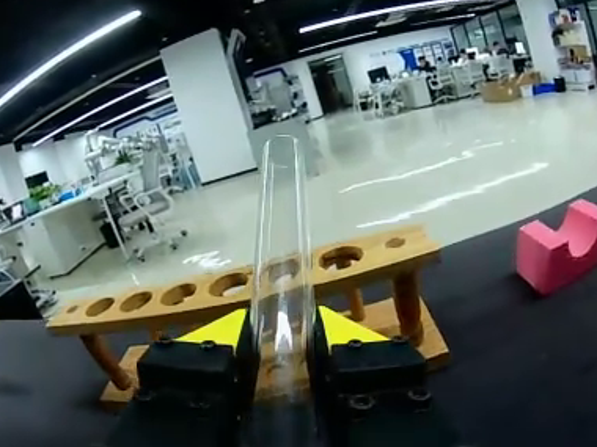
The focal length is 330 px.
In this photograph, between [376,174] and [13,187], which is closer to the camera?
[376,174]

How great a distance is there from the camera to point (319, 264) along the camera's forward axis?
16.4 centimetres

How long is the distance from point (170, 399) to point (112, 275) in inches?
120.19

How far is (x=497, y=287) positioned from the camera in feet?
0.702

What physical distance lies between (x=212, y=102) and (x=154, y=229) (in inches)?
94.82

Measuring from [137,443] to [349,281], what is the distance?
0.113 meters

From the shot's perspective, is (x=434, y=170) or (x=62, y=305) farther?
(x=434, y=170)

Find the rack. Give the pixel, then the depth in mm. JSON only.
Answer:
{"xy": [164, 297], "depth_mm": 174}

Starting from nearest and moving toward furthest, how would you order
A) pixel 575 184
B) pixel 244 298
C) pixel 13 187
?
pixel 244 298 → pixel 575 184 → pixel 13 187

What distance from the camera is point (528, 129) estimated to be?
10.068 feet

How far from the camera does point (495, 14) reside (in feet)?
14.898

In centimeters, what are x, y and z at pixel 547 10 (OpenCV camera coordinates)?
(438.5, -352.8, 359.8)

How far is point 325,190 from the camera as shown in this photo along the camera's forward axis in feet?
10.487

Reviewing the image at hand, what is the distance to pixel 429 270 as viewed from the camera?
266 mm

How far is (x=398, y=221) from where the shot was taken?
219.6cm

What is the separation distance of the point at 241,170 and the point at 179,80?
1.674 meters

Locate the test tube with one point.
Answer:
[277, 217]

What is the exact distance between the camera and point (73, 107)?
4502 mm

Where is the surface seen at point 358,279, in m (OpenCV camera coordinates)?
(0.027, 0.026, 0.148)
